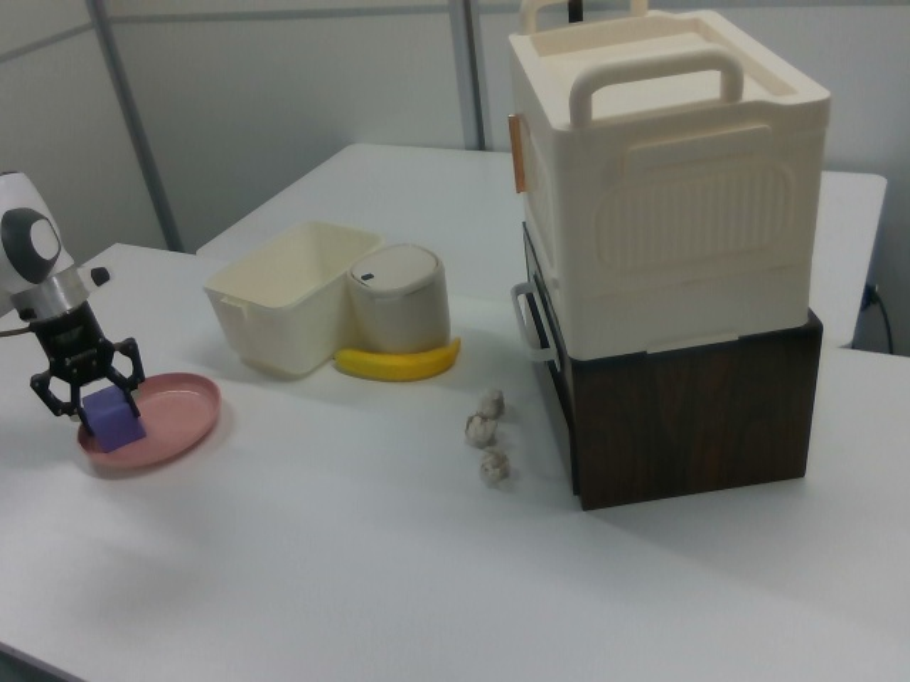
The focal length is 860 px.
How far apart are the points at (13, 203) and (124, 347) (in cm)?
24.0
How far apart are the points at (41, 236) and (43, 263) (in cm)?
3.4
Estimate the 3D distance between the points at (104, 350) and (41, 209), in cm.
19.9
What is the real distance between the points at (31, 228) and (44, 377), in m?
0.235
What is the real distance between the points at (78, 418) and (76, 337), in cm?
12.4
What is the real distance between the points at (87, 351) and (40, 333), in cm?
6.4
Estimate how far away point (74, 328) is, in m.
1.105
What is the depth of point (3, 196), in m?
1.010
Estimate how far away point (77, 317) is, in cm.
110.6
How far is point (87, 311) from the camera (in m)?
1.124
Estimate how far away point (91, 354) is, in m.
1.145
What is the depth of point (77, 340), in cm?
110.9
